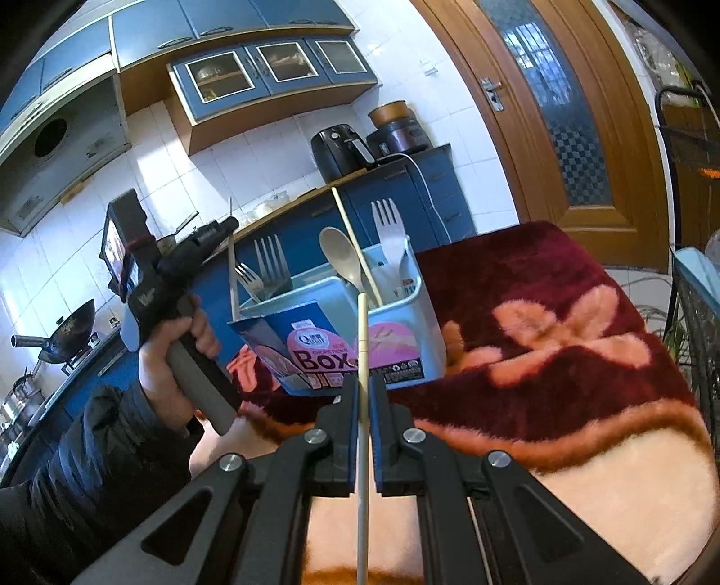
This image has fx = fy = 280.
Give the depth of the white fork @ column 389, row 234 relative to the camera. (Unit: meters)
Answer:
It's 0.237 meters away.
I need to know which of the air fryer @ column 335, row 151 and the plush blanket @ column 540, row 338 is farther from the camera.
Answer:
The more distant is the air fryer.
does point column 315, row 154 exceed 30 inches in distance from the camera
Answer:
yep
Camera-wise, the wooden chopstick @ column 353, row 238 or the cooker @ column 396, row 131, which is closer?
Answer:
That's the wooden chopstick.
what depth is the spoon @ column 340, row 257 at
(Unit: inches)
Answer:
About 10.2 inches from the camera.
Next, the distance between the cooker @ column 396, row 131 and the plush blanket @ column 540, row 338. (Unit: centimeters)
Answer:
Around 135.2 centimeters, point to point.
